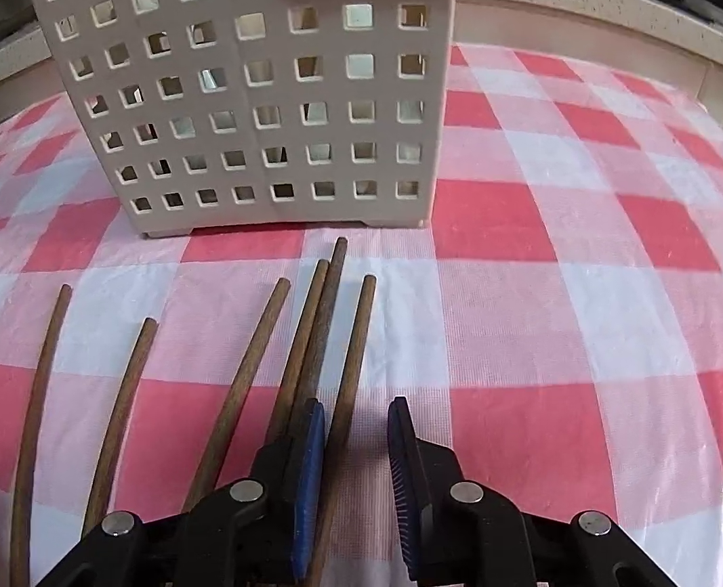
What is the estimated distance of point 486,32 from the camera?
343 millimetres

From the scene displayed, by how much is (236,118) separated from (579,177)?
0.18 meters

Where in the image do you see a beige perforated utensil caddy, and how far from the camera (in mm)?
(251, 88), 128 mm

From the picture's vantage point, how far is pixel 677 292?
0.16m

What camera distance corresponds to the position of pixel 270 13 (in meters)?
0.11

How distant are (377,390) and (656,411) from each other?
108 millimetres

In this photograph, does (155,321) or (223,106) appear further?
(155,321)

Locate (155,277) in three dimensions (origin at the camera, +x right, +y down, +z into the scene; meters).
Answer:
(-0.092, -0.008, 0.171)

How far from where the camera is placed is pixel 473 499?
2.83 inches

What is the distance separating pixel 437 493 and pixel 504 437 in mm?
56

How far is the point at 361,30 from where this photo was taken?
111 millimetres

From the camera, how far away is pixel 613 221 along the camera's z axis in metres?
0.19

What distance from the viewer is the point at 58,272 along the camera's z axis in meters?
0.18

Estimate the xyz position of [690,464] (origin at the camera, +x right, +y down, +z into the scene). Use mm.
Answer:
(123, 62, 110)

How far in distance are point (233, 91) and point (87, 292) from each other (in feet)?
0.38

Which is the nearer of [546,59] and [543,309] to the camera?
[543,309]

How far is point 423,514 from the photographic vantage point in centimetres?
7.1

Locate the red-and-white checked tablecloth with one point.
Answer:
(588,297)

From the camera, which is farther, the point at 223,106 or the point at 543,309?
the point at 543,309
